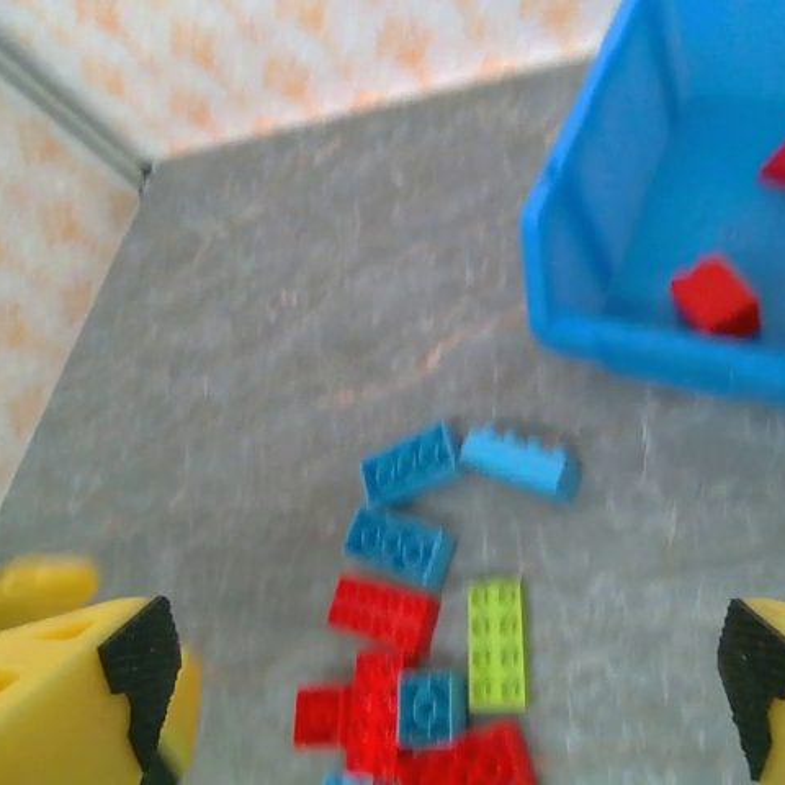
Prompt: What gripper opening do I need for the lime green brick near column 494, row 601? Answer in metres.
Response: That'd be about 0.030 metres.

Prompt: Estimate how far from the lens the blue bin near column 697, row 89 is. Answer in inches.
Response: Maybe 17.2 inches.

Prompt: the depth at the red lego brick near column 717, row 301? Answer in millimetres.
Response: Approximately 343 millimetres.

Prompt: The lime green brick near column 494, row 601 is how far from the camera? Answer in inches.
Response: Approximately 14.0 inches.

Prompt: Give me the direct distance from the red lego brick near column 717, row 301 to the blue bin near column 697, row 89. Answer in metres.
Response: roughly 0.186 metres

